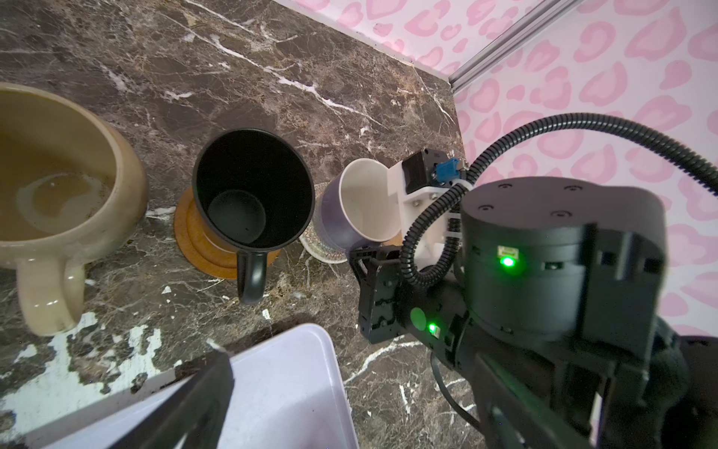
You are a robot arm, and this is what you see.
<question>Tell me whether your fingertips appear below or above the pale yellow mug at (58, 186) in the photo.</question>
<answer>below</answer>
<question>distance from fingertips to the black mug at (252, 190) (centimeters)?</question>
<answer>22.0 cm</answer>
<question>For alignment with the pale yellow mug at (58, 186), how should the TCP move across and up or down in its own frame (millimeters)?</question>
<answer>231 mm to the left, 23 mm up</answer>
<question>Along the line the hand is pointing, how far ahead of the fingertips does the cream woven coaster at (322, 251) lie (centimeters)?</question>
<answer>21.3 cm</answer>
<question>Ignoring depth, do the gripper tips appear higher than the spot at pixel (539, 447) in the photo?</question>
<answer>yes</answer>
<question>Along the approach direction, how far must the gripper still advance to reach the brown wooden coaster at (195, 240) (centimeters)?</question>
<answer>15.2 cm</answer>
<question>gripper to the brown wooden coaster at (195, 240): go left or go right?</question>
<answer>left</answer>
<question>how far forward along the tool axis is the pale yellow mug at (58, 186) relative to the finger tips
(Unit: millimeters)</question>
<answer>134 mm</answer>
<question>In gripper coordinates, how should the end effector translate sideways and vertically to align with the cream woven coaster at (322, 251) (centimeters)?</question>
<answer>3.1 cm to the left, 8.6 cm down</answer>
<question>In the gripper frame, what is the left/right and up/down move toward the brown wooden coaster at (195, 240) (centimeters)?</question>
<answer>14.7 cm to the left, 3.5 cm down</answer>
